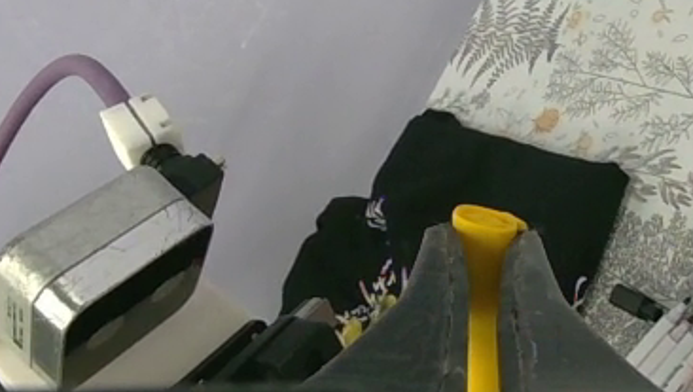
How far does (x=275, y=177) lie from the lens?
2.425 feet

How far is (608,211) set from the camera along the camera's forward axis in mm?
483

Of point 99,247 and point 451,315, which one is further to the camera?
point 99,247

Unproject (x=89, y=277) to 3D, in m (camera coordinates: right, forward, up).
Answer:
(-0.053, 0.188, -0.017)

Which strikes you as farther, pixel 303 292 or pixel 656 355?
pixel 303 292

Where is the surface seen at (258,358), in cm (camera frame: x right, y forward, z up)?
(-2.2, 22.9, -4.3)

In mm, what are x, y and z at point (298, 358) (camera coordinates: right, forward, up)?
(-12, 225, -43)

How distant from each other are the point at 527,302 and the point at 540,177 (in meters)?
0.44

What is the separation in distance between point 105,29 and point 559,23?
33.8 cm

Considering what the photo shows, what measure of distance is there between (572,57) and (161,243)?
1.454 ft

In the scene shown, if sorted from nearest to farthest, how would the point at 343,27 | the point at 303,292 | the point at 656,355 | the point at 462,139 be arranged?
the point at 656,355
the point at 462,139
the point at 303,292
the point at 343,27

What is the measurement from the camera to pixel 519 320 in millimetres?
99

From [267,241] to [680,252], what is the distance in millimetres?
404

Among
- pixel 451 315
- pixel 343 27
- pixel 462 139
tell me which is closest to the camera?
pixel 451 315

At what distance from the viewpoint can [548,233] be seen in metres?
0.50

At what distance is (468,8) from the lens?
29.55 inches

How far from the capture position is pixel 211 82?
2.249 ft

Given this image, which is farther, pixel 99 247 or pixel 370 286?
pixel 370 286

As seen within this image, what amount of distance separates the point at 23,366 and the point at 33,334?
1.7cm

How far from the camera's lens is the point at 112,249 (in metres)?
0.19

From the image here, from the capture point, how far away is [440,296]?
0.11 m

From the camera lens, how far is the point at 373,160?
2.525ft

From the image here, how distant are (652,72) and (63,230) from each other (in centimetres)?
41.5
